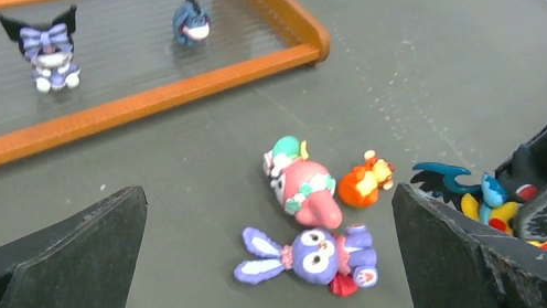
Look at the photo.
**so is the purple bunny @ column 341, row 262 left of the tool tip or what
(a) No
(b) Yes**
a

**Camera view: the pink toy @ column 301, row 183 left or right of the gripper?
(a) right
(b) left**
a

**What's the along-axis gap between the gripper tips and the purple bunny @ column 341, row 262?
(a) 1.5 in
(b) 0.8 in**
a

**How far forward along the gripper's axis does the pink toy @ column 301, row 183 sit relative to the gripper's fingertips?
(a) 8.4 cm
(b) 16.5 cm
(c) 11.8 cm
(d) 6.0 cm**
a

